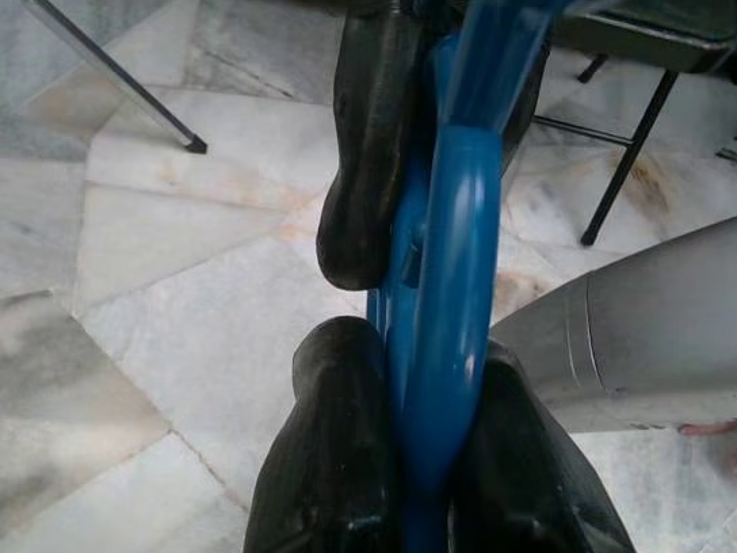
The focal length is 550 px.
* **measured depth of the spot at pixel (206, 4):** 111.1 centimetres.
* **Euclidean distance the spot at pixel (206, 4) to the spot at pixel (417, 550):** 124.4 centimetres.
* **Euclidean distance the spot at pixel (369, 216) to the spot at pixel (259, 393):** 73.0 centimetres.
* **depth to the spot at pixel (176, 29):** 106.8 centimetres.
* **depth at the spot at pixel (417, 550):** 6.6 centimetres.
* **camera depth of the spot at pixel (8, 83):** 94.8 centimetres.
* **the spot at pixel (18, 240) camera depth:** 82.8 centimetres.
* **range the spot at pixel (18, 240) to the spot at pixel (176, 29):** 51.8 centimetres.
